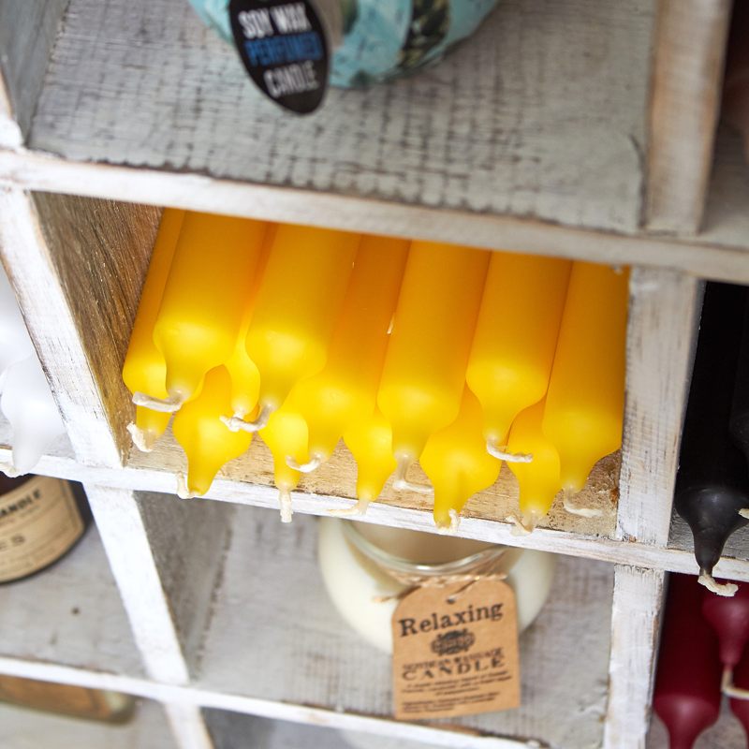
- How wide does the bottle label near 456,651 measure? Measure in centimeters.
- About 4.5 cm across.
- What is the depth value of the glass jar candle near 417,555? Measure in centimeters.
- Roughly 47.8 cm.
